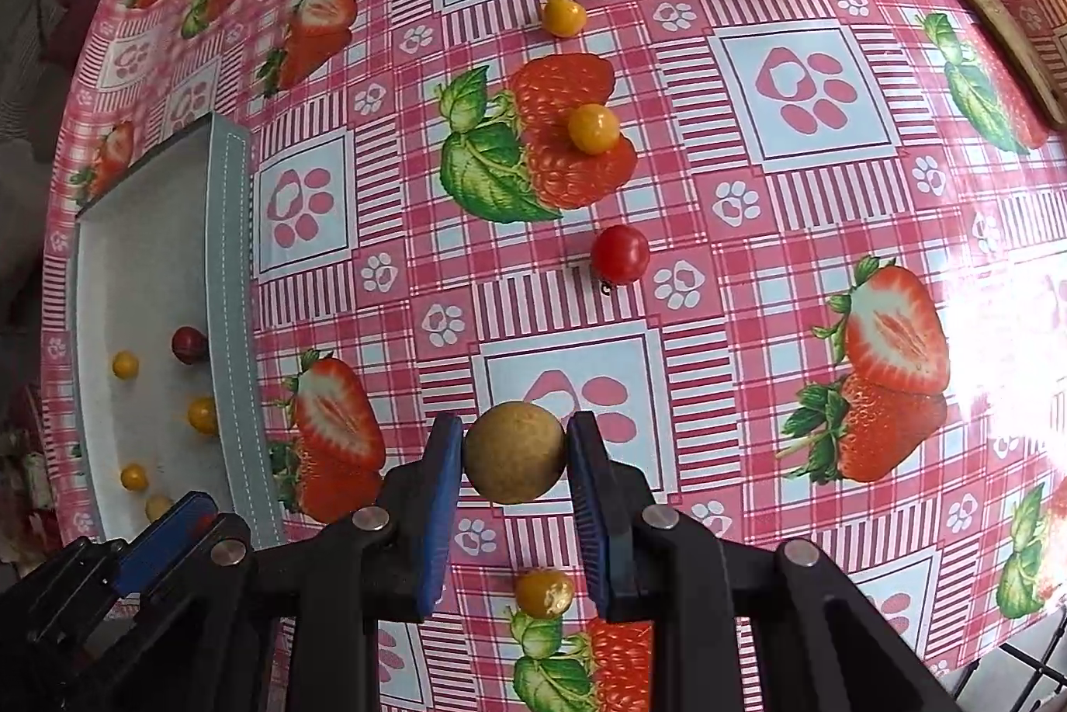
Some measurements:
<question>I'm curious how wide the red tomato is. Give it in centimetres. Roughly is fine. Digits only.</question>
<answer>2</answer>
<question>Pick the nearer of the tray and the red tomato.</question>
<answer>red tomato</answer>
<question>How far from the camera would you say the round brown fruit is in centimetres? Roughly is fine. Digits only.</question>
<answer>11</answer>
